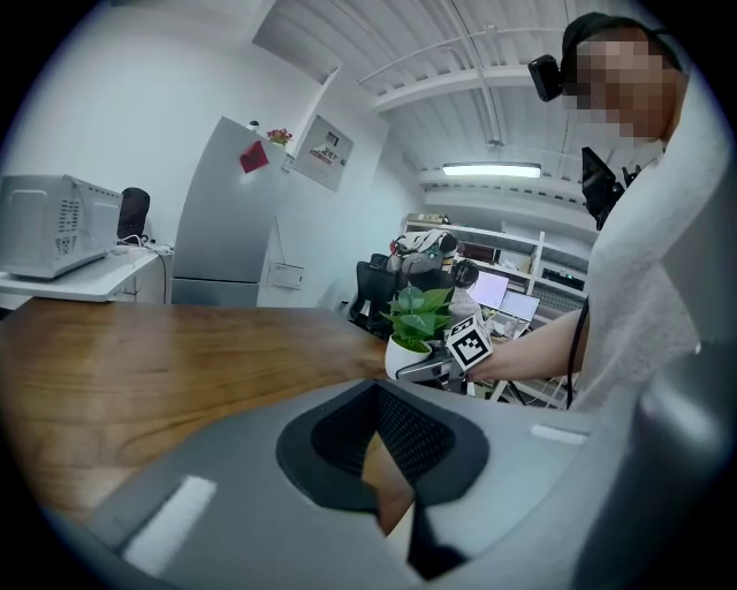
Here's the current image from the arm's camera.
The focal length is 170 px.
* **front-most of pixel (371,248), pixel (316,196):** pixel (316,196)
* **pixel (486,345) depth (from camera):** 28.0cm
* **sensor-to-plant at (413,325) distance:** 31.7cm
